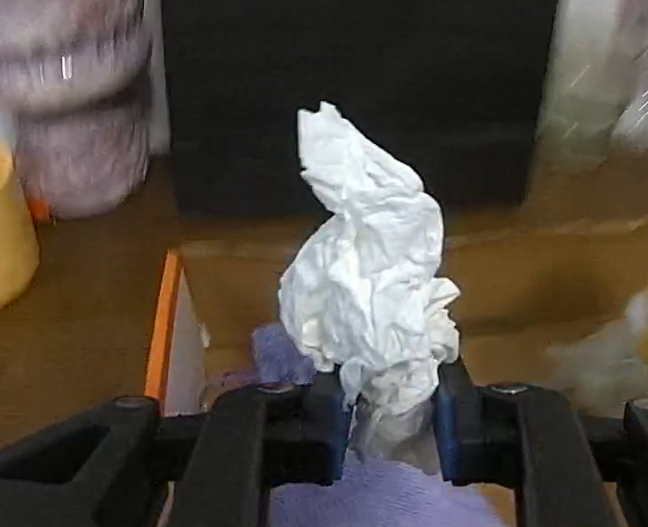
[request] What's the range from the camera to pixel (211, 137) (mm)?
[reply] 430 mm
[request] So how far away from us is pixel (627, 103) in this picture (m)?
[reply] 0.501 m
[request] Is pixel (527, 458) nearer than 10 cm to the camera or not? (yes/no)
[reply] yes
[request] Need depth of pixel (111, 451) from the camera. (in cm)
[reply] 8.5 cm
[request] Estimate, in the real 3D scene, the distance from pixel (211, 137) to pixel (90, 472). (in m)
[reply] 0.371 m
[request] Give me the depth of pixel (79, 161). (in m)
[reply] 0.450 m
